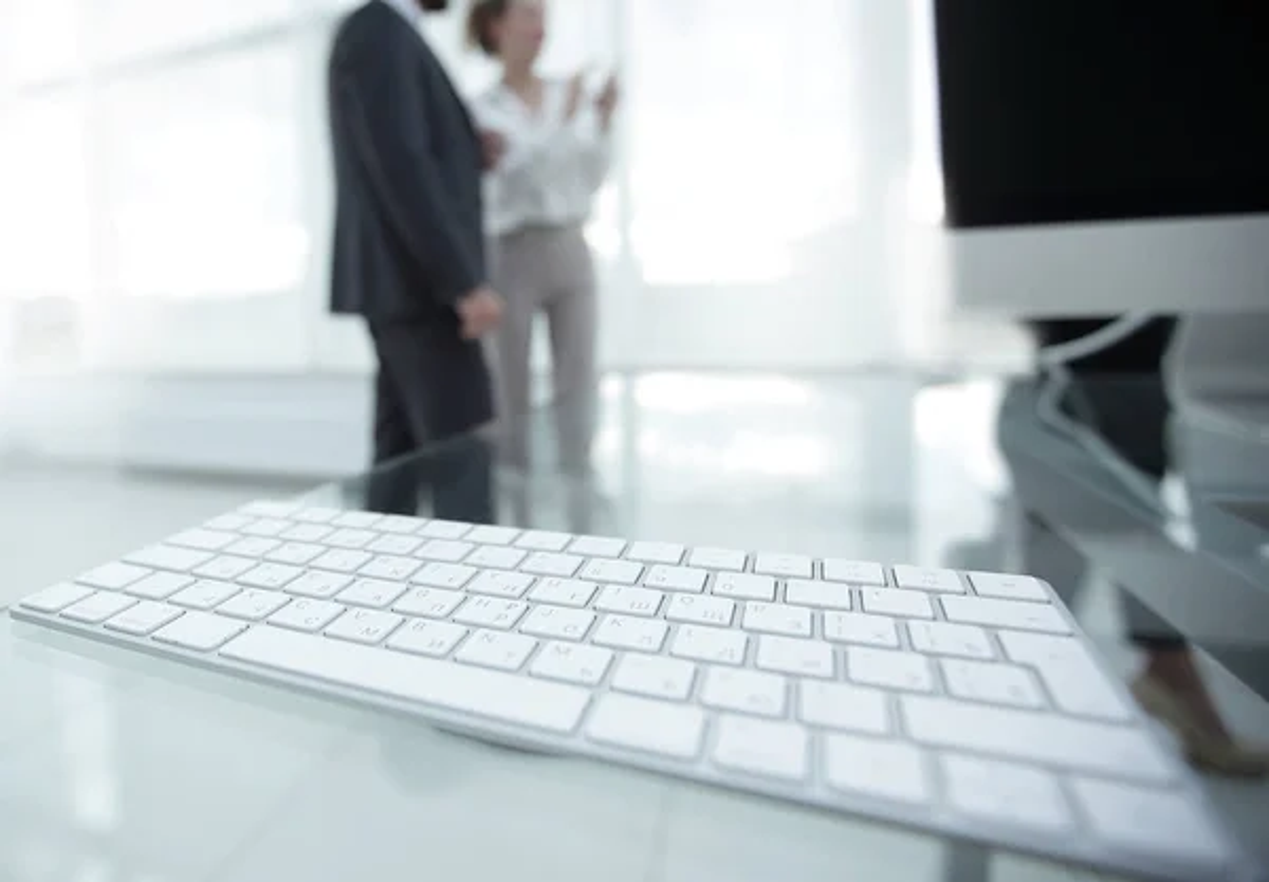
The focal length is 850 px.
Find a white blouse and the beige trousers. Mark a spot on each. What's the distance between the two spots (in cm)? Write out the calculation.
White blouse: at (542, 159), depth ≈ 228.7 cm
Beige trousers: at (572, 339), depth ≈ 237.5 cm
Offset in the image plane ≈ 48.1 cm
Depth offset = 237.5 - 228.7 = 8.8 cm
Distance = sqrt(offset in the image plane^2 + depth offset^2) = sqrt(48.1^2 + 8.8^2) = 48.9 cm
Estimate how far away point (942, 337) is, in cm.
242.7
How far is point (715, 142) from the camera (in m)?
2.592
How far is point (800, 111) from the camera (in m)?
2.505
